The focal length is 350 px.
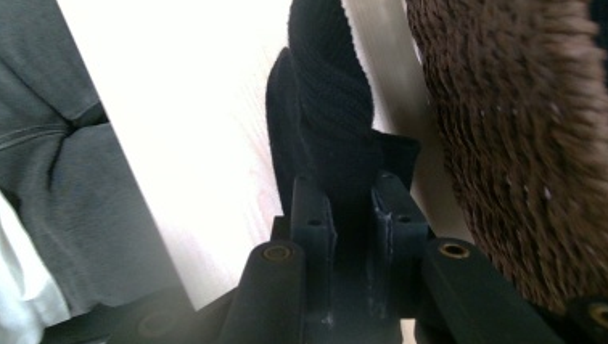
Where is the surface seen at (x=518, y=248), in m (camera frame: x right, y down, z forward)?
(0.081, 0.029, 0.128)

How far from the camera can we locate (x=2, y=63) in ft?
1.022

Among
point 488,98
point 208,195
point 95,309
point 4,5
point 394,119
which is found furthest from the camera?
point 95,309

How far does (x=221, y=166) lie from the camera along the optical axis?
0.699ft

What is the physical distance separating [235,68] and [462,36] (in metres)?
0.123

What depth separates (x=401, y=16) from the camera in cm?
18.3

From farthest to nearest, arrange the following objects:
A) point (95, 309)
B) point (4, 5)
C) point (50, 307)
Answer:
point (95, 309)
point (50, 307)
point (4, 5)

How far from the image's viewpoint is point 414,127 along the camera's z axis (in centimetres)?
19.4

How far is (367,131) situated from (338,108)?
0.010m

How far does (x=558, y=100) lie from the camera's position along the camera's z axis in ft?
0.260

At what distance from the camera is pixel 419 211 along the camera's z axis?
84mm

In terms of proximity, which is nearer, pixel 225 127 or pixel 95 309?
pixel 225 127

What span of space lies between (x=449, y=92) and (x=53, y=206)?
13.29 inches

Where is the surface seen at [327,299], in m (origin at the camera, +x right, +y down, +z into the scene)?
(0.006, 0.030, 0.082)

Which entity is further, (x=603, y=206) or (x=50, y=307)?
(x=50, y=307)

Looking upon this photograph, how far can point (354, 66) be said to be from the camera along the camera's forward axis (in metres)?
0.095

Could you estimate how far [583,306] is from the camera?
59 millimetres

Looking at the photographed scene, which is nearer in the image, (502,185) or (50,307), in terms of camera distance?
(502,185)

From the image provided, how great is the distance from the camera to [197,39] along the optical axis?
200mm

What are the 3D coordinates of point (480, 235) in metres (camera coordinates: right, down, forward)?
(0.090, 0.032, 0.175)

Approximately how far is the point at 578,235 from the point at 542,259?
2.6 cm
